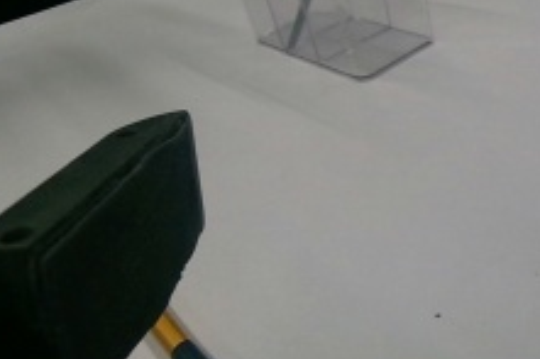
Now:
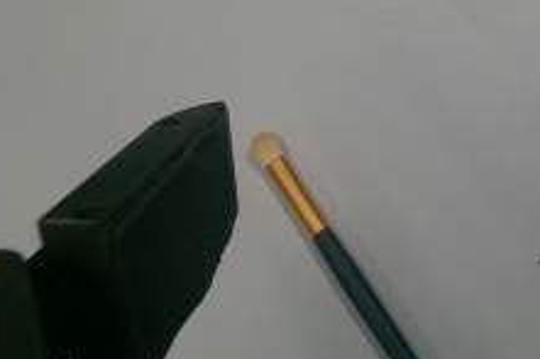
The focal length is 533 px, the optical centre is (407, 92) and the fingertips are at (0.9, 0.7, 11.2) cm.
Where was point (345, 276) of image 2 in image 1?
out of view
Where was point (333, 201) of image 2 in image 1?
[201, 317]
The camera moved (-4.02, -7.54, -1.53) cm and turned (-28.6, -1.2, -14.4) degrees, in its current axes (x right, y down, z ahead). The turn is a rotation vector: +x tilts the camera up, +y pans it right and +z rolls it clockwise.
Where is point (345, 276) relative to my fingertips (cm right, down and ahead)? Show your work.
In image 1: out of view, so can't triangulate
Depth ≈ 17.8 cm
Right of the camera = (x - centre x) * depth / focal length = (345 - 407) * 17.8 / 533 = -2.1 cm
Down from the camera = (y - centre y) * depth / focal length = (276 - 92) * 17.8 / 533 = 6.1 cm
From the fingertips = (right, down, depth) - fingertips = (-2.1, 6.1, 17.8) - (0.9, 0.7, 11.2) = (-3.0, 5.4, 6.6) cm
Would the fingertips close on that exact spot? no
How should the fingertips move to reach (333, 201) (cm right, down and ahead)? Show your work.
In image 1: (201, 317)
Lens distortion: small
With the camera's turn undone = (201, 317) rotated by (28.6, 1.2, 14.4) degrees = (211, -12)
Shift in y = -12 - 201 = -213 px
Pixels from centre = -12 - 92 = -104 px
Depth = (focal length * move down - pixels from centre * move ahead) / shift = (533 * (-7.54) - (-104) * (-1.53)) / (-213) = (-4018.82 - 159.12) / (-213) = -4177.94 / (-213) = 19.6 cm
Right of the camera = (x - centre x) * depth / focal length = (333 - 407) * 19.6 / 533 = -2.7 cm
Down from the camera = (y - centre y) * depth / focal length = (201 - 92) * 19.6 / 533 = 4.0 cm
From the fingertips = (right, down, depth) - fingertips = (-2.7, 4.0, 19.6) - (0.9, 0.7, 11.2) = (-3.6, 3.3, 8.4) cm
Would the fingertips close on that exact spot? no
